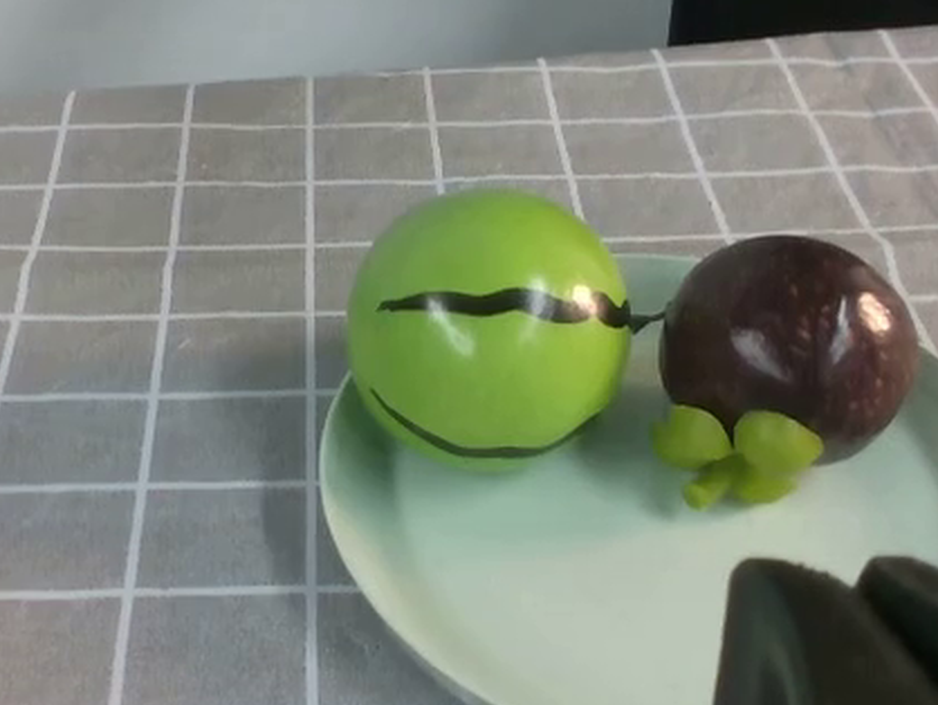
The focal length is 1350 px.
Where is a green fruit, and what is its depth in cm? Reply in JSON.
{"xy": [483, 358], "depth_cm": 35.8}
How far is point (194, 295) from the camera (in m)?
0.476
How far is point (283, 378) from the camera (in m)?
0.440
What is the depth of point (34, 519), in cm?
39.9
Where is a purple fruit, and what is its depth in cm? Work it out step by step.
Position in the image: (791, 353)
Opposite edges: (682, 282), (900, 408)
Span in the image = √((900 − 682)² + (408 − 282)²) = 252 px
Real span ≈ 6.6 cm
Depth = focal length × real span / span in the image = 1350 × 6.6 / 252 = 35.4 cm
